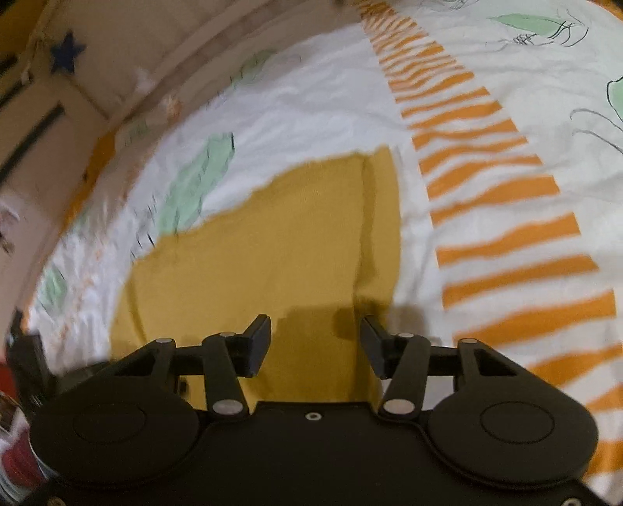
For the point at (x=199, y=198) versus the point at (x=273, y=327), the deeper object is the point at (x=199, y=198).
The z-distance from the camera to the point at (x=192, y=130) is 0.677 metres.
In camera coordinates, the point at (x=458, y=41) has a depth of 0.270 metres.
